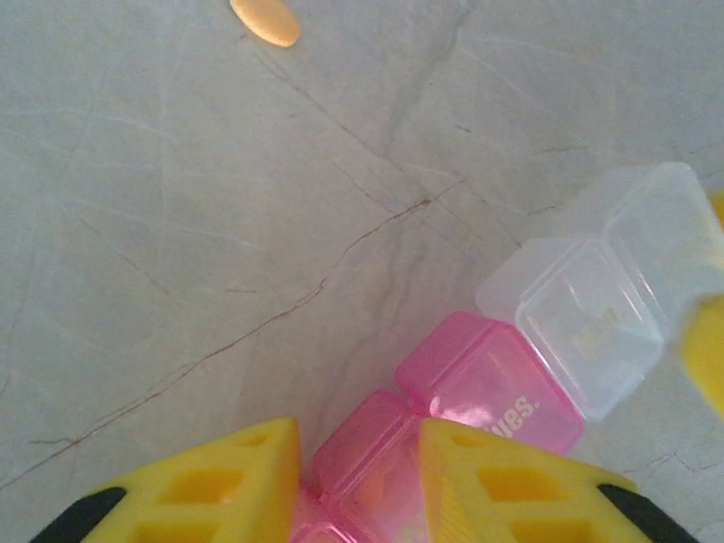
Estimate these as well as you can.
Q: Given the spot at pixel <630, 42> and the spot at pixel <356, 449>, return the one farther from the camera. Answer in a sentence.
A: I'd go with the spot at pixel <630, 42>.
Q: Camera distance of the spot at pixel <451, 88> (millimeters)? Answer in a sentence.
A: It's roughly 118 mm from the lens.
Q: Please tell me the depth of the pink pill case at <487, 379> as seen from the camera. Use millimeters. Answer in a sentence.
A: It's about 99 mm away.
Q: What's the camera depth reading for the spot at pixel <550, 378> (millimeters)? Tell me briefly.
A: Around 103 mm.
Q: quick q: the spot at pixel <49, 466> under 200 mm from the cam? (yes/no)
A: yes
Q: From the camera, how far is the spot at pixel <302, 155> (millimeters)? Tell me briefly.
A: 104 mm.
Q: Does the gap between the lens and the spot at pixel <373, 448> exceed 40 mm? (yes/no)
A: yes
